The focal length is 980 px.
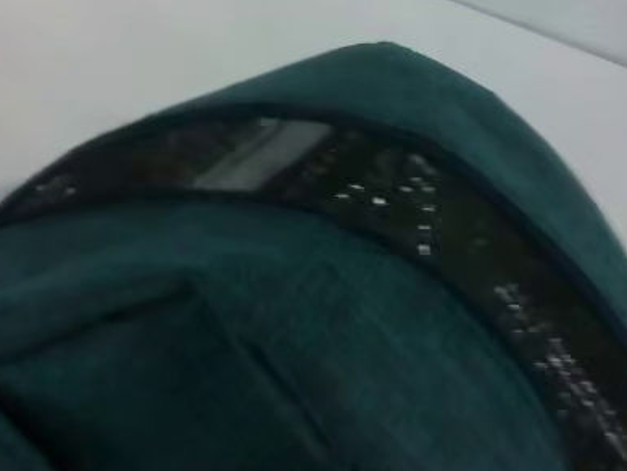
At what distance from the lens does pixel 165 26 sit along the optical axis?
1.360 ft

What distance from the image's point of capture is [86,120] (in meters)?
0.360

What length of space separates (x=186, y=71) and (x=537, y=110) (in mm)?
331

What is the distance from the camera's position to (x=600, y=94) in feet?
2.535

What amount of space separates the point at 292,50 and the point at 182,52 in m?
0.079

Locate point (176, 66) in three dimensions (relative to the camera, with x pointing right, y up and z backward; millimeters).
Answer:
(-57, 71, -409)

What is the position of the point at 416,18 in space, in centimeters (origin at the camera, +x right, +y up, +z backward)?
(6.2, 13.0, -59.2)

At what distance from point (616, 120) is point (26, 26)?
1.781 feet

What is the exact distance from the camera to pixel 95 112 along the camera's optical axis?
0.365 m

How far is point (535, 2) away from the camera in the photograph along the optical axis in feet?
2.204

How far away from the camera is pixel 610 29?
74.7 cm

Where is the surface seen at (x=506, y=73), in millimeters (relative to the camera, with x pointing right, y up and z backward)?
(128, 108, -660)

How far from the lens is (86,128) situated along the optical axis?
0.358 meters

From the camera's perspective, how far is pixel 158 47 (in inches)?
16.01

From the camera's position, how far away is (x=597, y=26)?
2.423 feet

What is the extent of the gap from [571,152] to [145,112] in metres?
0.388
